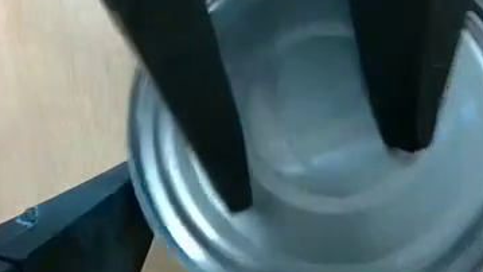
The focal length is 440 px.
Measure the gap from the fingertips to the silver-lidded tin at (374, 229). -> Around 2.4 centimeters to the silver-lidded tin.
